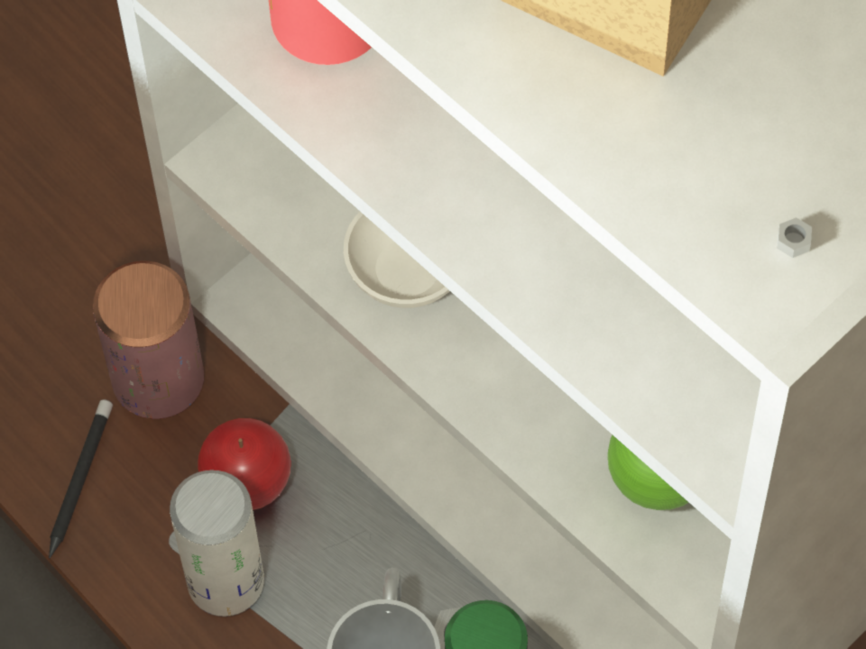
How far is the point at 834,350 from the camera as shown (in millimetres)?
1443

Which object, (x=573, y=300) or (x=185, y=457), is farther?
(x=185, y=457)

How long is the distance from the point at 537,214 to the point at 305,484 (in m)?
0.44

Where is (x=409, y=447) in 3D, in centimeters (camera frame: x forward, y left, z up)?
(207.1, 1.7, -8.6)

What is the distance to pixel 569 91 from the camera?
1.50 meters

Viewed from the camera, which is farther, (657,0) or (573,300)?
(573,300)

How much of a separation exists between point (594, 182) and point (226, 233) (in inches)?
25.67

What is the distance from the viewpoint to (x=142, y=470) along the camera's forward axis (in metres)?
2.08

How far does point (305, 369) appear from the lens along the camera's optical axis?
2.10 meters

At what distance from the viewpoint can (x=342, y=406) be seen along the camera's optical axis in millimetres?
2086

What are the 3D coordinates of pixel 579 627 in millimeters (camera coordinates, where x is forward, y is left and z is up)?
(2007, -99, -206)

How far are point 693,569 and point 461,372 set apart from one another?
0.642 feet

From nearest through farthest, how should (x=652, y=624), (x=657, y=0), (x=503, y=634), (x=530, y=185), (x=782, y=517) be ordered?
1. (x=657, y=0)
2. (x=782, y=517)
3. (x=530, y=185)
4. (x=503, y=634)
5. (x=652, y=624)

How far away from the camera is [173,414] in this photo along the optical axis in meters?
2.10

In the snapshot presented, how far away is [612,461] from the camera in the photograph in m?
1.80

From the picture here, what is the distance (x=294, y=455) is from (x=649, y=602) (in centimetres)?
37.4

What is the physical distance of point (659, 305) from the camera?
5.482 feet
